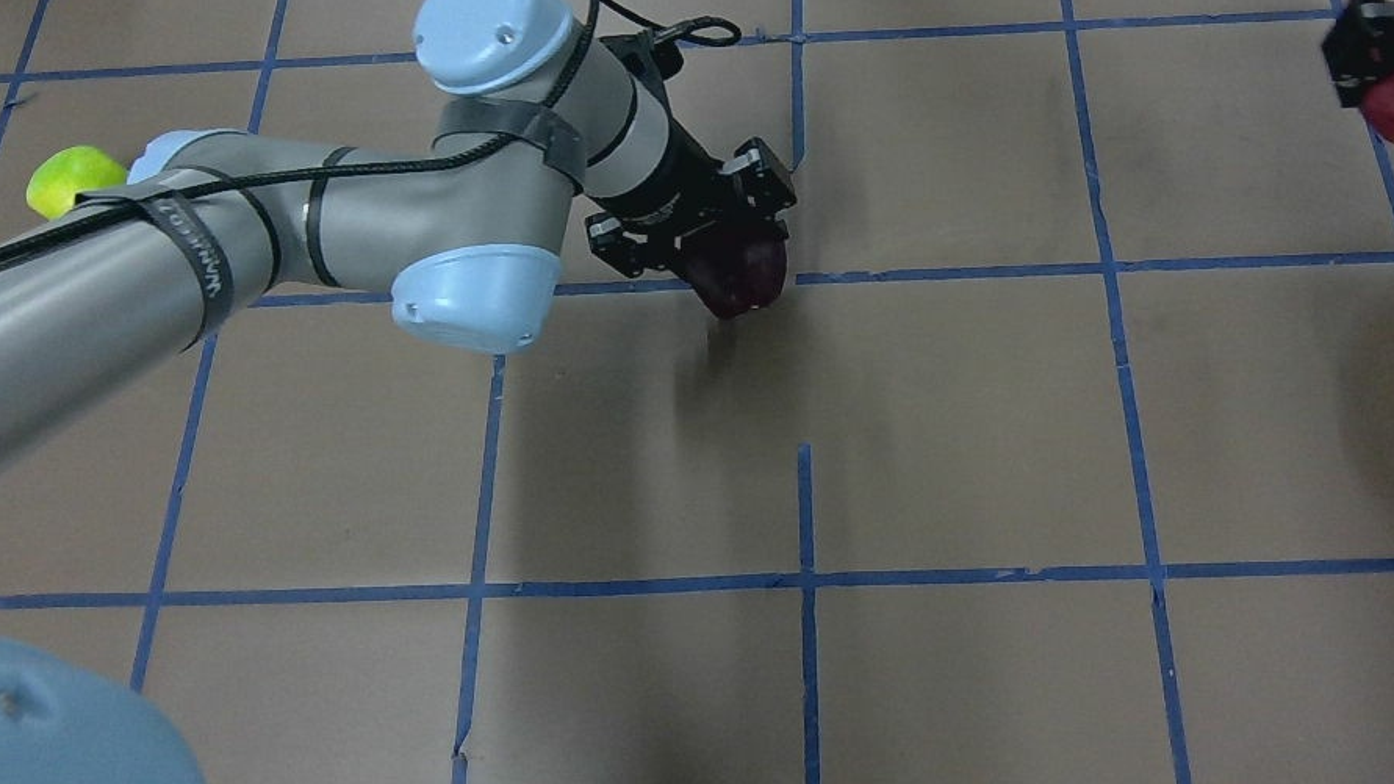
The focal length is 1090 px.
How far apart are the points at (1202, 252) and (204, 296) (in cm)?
71.0
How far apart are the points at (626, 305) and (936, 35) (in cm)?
37.2
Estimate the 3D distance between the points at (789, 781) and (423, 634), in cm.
28.0
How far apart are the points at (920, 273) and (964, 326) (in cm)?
5.6
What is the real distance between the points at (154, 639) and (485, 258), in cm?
48.9
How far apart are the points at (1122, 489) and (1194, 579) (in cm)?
7.8
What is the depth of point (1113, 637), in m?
0.759
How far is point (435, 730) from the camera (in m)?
0.756
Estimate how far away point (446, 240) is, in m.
0.534
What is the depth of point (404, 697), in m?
0.768
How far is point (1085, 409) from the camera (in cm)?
82.8
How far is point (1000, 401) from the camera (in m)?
0.833
